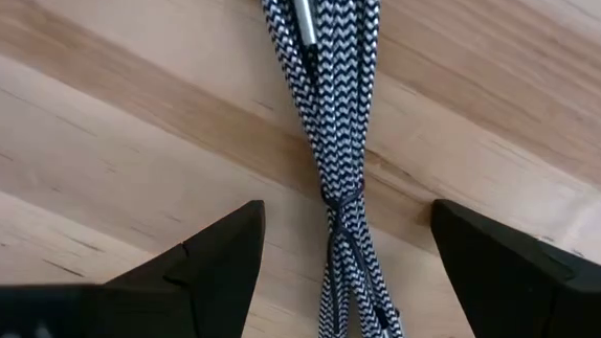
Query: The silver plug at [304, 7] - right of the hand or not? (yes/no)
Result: no
